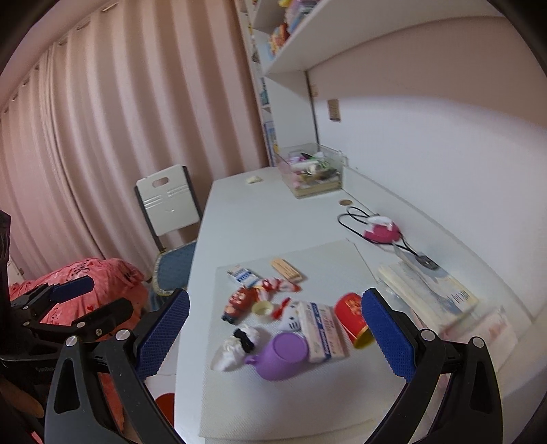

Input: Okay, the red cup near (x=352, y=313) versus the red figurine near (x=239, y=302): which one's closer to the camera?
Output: The red cup.
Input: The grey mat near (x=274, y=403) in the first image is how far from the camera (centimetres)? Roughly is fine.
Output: About 23 cm.
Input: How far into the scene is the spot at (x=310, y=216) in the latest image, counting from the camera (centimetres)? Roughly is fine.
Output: About 67 cm.
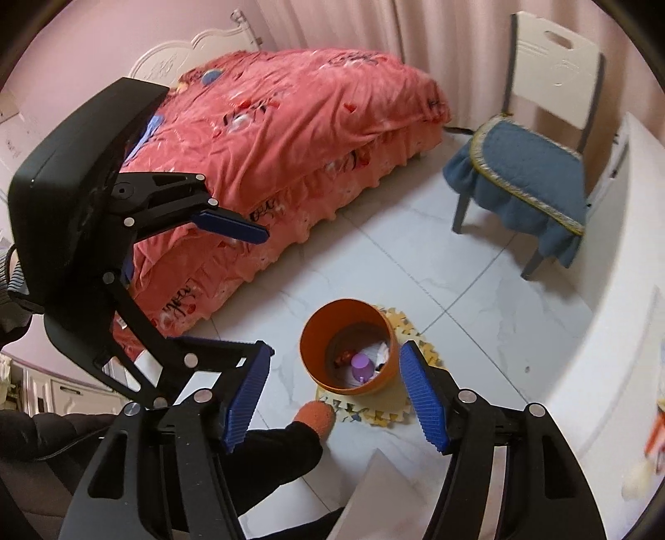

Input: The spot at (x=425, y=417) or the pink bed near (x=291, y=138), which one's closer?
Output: The spot at (x=425, y=417).
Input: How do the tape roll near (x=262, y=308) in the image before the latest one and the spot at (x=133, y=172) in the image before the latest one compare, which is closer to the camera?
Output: The tape roll near (x=262, y=308) in the image before the latest one.
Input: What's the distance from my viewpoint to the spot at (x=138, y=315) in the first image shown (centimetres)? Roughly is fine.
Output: About 120 cm.
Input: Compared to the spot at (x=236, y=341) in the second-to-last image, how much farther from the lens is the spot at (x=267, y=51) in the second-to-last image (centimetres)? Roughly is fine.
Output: About 38 cm.
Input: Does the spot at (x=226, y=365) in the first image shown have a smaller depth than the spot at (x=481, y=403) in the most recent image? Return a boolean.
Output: False
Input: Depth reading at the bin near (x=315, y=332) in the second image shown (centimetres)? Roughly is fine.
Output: About 66 cm.
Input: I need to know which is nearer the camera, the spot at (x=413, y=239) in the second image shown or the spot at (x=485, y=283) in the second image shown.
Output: The spot at (x=485, y=283) in the second image shown.
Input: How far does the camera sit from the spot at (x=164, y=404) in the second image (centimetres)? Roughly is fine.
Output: About 9 cm.
